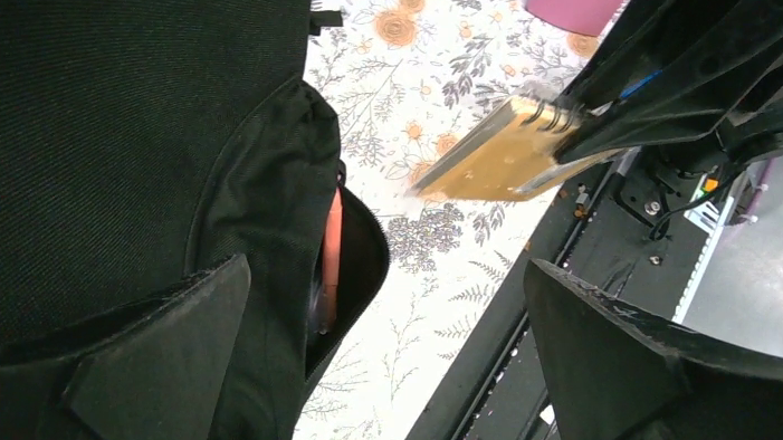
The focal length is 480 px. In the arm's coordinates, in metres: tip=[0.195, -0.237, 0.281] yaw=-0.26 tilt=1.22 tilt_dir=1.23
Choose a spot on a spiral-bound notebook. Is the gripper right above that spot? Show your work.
Spiral-bound notebook: at (498, 165)
Going straight down, the gripper lands at: (332, 324)
Offset right in the picture ≈ 0.074 m
Offset up in the picture ≈ 0.071 m
Picture right, in the arm's axes = (cos(yaw), sin(yaw)) = (cos(-0.26), sin(-0.26)) = (0.966, -0.257)
Picture up, in the arm's axes = (-sin(yaw), cos(yaw)) = (0.257, 0.966)
Move = offset right · picture right + offset up · picture up = 0.074 · (0.966, -0.257) + 0.071 · (0.257, 0.966) = (0.090, 0.050) m
New position = tip + move = (0.195, -0.237) + (0.090, 0.050) = (0.285, -0.187) m
Distance to move = √(0.090² + 0.050²) = 0.103 m
Lined up (within 0.02 m)? 0.103 ≥ 0.02, so no
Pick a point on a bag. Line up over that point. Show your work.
Bag: at (126, 173)
Going straight down, the gripper lands at: (332, 324)
Offset right in the picture ≈ -0.087 m
Offset up in the picture ≈ 0.037 m
Picture right, in the arm's axes = (cos(yaw), sin(yaw)) = (cos(-0.26), sin(-0.26)) = (0.966, -0.257)
Picture up, in the arm's axes = (-sin(yaw), cos(yaw)) = (0.257, 0.966)
Move = offset right · picture right + offset up · picture up = -0.087 · (0.966, -0.257) + 0.037 · (0.257, 0.966) = (-0.075, 0.058) m
New position = tip + move = (0.195, -0.237) + (-0.075, 0.058) = (0.120, -0.179) m
Distance to move = √((-0.075)² + 0.058²) = 0.095 m
Lined up already (within 0.02 m)? 0.095 ≥ 0.02, so no
